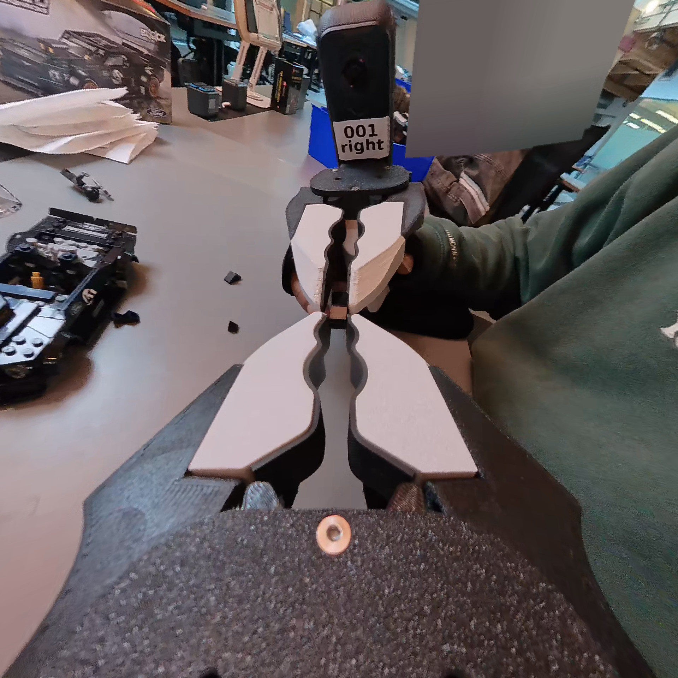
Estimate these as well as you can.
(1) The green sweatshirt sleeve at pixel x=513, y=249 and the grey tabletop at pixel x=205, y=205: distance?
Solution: 39.8 centimetres
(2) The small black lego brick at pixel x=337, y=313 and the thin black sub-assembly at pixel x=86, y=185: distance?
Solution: 35.7 centimetres
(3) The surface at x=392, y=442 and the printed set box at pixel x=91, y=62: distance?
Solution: 66.3 centimetres
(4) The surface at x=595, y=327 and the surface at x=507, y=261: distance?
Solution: 16.0 centimetres
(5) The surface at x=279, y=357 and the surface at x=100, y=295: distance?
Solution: 20.7 centimetres
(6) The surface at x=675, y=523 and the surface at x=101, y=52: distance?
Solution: 76.1 centimetres
